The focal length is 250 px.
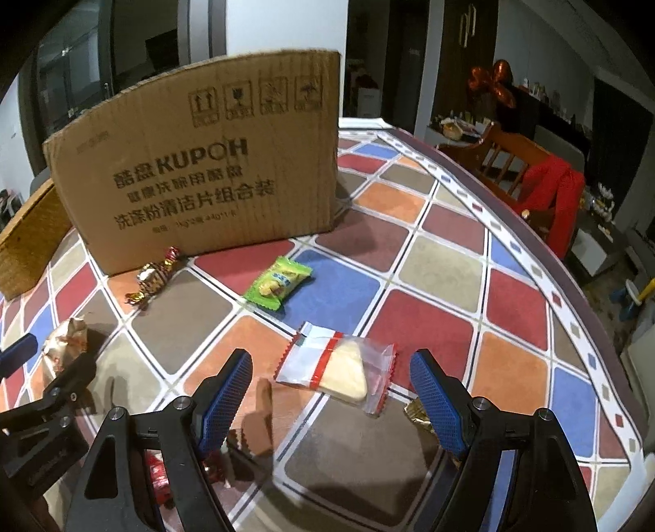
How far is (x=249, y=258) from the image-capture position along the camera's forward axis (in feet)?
0.645

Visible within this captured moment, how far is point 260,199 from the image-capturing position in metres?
0.174

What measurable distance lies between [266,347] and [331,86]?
0.548ft

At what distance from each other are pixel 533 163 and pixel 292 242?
670 millimetres

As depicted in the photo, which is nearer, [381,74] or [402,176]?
[402,176]

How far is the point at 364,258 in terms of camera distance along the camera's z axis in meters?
0.200

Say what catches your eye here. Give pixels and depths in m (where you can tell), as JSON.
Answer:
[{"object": "wooden chair", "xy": [512, 164]}, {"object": "twist-wrapped candy", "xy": [154, 278], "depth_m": 0.163}, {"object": "gold wrapper", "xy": [418, 413], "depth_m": 0.116}, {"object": "green candy", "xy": [278, 282], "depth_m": 0.163}]

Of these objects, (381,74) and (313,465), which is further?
(381,74)

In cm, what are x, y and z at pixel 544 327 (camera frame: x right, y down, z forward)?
(18.1, 3.9, 15.5)

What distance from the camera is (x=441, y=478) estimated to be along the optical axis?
9.4cm

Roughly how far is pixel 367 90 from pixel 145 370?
3.635m

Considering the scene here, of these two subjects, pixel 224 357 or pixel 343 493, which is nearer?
pixel 343 493

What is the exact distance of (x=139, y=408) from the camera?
10.9 cm

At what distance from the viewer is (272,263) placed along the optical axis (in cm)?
19.3

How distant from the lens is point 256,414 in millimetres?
119

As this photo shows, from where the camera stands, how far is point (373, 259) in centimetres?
20.0

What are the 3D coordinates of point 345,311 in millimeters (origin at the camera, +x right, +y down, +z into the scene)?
(9, 20, 166)

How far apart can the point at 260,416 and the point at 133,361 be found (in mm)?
101
